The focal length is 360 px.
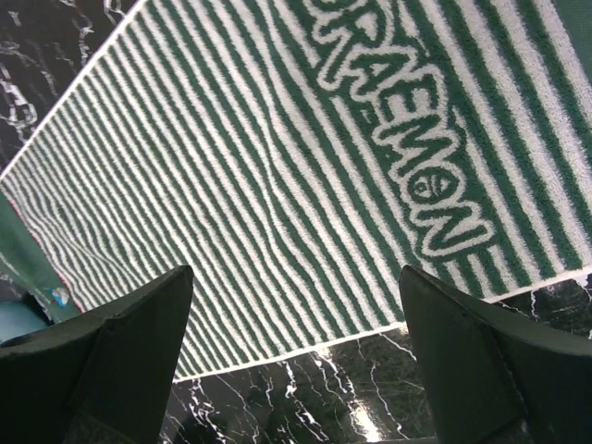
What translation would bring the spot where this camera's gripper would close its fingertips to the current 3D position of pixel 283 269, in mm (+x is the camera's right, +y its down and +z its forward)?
(-13, 22, 193)

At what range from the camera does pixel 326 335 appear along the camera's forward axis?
34.8 centimetres

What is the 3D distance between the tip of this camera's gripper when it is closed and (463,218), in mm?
165

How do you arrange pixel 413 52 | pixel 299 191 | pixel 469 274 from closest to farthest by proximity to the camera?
pixel 413 52 < pixel 469 274 < pixel 299 191

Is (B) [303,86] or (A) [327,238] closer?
(B) [303,86]

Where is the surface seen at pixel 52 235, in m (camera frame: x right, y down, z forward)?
(-0.334, 0.013, 0.483)

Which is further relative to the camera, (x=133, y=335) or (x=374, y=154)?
(x=374, y=154)

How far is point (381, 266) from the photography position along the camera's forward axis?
0.981 ft

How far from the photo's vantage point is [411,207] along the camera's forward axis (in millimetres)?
273

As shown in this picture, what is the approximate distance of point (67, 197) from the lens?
443 mm

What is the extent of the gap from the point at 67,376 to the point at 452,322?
9.1 centimetres

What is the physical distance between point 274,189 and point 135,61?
178 mm

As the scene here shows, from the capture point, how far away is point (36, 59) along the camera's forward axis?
15.26 inches

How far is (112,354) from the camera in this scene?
0.085 metres

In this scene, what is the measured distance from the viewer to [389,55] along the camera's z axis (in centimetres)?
24.3

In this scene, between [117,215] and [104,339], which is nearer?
[104,339]

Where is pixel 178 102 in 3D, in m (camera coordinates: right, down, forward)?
(-0.110, -0.112, 0.327)

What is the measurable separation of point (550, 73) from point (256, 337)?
0.335m

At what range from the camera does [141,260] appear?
1.389ft

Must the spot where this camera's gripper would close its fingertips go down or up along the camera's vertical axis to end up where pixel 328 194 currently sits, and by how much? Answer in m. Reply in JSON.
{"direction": "up", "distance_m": 0.045}

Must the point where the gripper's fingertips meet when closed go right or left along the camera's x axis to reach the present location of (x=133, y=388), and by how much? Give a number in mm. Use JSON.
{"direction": "left", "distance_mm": 43}

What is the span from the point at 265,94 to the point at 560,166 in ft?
0.698

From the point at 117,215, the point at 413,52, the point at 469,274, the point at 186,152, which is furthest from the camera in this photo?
the point at 117,215

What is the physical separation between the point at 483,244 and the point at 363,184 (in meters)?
0.097

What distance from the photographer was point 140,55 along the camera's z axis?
1.076 ft

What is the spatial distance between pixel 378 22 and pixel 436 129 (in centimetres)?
8.1

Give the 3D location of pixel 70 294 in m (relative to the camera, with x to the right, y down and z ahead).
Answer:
(-0.328, 0.098, 0.514)
